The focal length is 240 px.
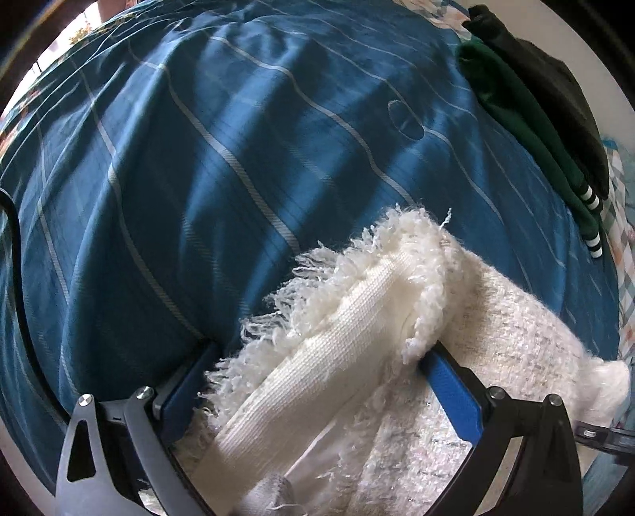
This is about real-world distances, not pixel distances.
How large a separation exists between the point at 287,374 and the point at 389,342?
1.70 inches

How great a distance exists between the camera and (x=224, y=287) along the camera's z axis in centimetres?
9.4

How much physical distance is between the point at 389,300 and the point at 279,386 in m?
0.05

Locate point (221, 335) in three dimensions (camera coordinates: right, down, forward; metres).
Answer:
(-0.038, 0.027, 0.095)

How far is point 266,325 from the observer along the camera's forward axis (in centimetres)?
9.1

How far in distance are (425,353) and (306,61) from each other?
200mm

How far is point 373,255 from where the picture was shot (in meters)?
0.10

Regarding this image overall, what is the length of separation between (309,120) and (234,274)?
3.59 inches

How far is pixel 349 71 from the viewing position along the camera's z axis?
13.7 centimetres

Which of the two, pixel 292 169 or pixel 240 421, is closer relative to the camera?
pixel 240 421

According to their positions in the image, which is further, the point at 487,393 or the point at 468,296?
the point at 468,296

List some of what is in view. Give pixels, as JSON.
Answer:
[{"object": "white fuzzy garment", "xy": [495, 357]}]

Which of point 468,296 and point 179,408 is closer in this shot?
point 179,408

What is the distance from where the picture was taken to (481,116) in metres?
0.16

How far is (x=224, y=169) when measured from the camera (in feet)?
0.33

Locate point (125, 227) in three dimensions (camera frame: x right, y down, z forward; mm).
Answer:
(-83, -19, 85)

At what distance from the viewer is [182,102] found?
106mm

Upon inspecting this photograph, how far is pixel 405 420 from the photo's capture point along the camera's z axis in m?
0.09
